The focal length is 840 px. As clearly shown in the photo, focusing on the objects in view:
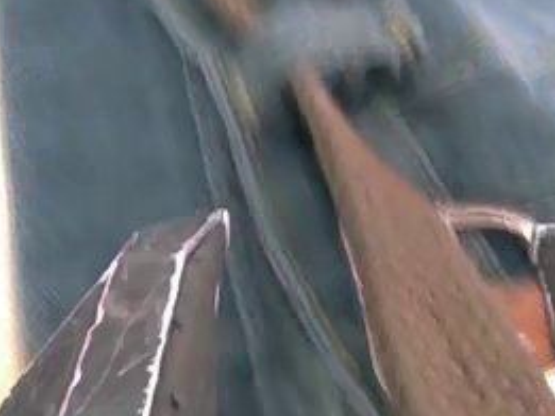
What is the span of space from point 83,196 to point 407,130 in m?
0.070

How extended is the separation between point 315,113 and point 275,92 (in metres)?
0.015

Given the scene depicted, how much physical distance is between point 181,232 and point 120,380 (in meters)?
0.022

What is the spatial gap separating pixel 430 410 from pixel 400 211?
0.036m

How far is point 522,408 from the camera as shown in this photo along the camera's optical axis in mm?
115

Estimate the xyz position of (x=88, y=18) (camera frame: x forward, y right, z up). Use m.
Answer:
(0.164, -0.037, 0.037)

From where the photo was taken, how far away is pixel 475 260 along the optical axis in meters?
0.148

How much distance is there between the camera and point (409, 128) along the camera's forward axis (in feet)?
0.588

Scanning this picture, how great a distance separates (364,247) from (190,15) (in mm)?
61

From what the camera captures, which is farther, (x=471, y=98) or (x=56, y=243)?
(x=471, y=98)

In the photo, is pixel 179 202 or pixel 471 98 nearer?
pixel 179 202

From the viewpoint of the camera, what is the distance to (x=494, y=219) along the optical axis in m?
0.152

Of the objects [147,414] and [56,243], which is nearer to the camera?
[147,414]

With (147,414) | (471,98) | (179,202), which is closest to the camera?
(147,414)

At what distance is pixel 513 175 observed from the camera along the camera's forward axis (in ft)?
0.586

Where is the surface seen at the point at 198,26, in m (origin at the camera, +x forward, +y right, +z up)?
(0.159, -0.015, 0.035)

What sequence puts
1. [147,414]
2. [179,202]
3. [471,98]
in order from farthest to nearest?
1. [471,98]
2. [179,202]
3. [147,414]

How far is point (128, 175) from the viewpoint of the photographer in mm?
149

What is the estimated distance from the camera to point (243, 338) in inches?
5.29

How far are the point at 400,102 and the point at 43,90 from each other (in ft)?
0.242

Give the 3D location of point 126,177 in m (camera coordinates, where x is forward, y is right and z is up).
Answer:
(0.148, -0.026, 0.006)

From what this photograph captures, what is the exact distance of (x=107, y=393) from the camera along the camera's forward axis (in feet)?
0.216

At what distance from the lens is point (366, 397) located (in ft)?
0.413
